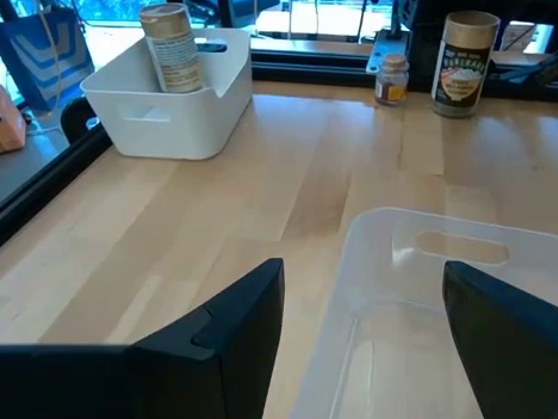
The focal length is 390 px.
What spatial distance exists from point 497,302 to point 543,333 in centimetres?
1.3

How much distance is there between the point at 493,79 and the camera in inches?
19.13

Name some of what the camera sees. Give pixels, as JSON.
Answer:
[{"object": "clear tray", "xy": [411, 339]}]

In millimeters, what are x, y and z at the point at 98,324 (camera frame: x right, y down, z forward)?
(-130, 83, 294)

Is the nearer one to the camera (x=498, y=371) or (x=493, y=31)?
(x=498, y=371)

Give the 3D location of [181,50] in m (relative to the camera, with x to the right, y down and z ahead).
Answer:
(-0.110, -0.181, 0.454)

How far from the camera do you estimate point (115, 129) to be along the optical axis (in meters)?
0.432

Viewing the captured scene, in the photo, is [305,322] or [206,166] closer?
[305,322]

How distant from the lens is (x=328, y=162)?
1.368 ft

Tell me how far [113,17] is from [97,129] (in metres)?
3.447

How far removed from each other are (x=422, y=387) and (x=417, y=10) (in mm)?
438

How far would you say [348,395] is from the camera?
0.234 meters

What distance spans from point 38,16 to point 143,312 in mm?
2819

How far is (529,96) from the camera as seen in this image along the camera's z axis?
477 millimetres

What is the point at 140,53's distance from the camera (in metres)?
0.492

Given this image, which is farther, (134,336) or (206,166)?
(206,166)

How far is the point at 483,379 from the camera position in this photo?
0.079m

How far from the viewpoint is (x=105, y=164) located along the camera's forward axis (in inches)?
17.66
